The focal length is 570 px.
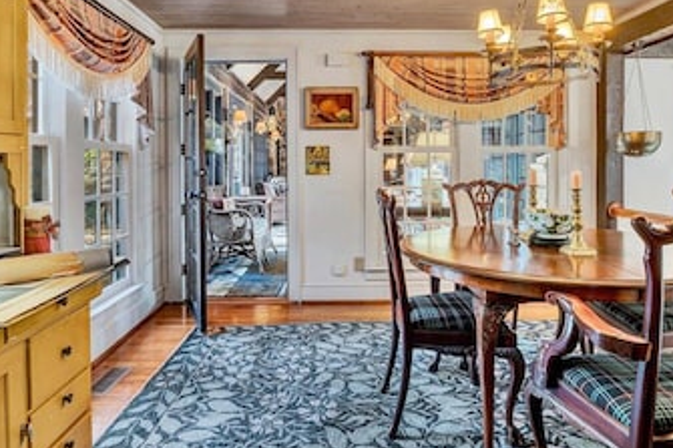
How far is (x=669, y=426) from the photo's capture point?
151 cm

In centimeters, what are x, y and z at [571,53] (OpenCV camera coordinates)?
(109, -79, 249)

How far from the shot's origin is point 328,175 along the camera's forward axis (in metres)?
4.91

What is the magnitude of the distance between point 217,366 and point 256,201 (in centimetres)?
510

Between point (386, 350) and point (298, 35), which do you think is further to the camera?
point (298, 35)

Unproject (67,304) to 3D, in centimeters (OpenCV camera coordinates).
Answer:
(-83, 24, 183)

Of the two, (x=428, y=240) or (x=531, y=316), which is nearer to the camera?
(x=428, y=240)

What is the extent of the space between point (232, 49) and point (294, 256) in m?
1.84

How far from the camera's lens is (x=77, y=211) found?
11.2 feet

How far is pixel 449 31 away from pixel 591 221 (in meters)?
2.02

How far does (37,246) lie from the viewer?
215cm

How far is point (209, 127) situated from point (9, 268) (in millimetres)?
5847

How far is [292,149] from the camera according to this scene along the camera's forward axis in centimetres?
486

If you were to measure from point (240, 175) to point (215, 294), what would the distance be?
5.13 metres

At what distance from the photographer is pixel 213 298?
207 inches

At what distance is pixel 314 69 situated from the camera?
4778mm

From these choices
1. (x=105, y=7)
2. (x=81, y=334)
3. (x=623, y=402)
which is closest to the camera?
(x=623, y=402)

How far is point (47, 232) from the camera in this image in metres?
2.18

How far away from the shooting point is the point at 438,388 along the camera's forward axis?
3040mm

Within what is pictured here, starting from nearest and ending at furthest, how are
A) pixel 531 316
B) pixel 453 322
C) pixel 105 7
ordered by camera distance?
1. pixel 453 322
2. pixel 105 7
3. pixel 531 316

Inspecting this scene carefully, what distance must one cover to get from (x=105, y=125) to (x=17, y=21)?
1839 millimetres

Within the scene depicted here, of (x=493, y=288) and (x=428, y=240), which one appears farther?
(x=428, y=240)

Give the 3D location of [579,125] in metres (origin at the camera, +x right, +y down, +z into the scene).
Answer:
(2.12, -0.86, 4.72)
